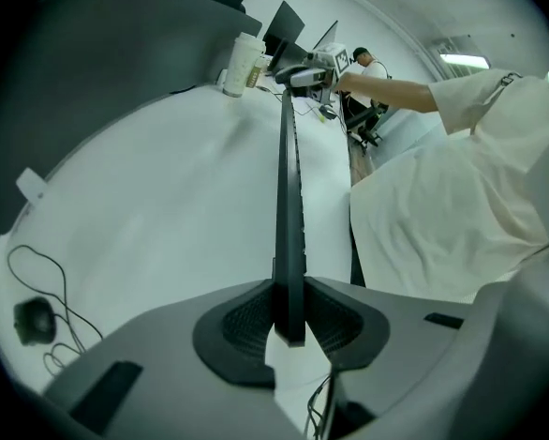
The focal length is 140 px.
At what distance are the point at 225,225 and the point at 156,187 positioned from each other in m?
0.123

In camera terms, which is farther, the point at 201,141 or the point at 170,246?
the point at 201,141

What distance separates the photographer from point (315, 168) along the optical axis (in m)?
0.364

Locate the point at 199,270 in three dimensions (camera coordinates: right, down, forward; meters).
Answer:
(-0.096, 0.065, 0.167)

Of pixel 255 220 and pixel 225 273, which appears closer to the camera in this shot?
pixel 225 273

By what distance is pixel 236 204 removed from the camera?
0.227 m

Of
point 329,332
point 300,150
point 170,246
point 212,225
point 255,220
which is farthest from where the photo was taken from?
point 300,150

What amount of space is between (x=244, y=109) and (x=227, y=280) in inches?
17.80

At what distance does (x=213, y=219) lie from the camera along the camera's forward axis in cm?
20.2

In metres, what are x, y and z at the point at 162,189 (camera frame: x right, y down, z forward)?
(-0.170, -0.044, 0.183)

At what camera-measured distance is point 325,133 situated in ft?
1.705

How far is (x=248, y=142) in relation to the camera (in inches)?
11.93

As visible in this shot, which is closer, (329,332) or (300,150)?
(329,332)

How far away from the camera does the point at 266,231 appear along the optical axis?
0.230m

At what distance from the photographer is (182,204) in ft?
0.620

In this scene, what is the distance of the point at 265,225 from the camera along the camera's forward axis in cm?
23.4

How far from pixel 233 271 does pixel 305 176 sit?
26.4 centimetres

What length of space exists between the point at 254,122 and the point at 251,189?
0.241 metres

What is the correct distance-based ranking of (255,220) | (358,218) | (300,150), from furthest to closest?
(300,150)
(358,218)
(255,220)

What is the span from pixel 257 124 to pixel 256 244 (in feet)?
1.092

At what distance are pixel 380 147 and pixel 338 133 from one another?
12.751 ft

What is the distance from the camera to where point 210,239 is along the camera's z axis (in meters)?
0.189

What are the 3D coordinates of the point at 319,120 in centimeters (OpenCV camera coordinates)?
(21.6, -48.5, 57.6)
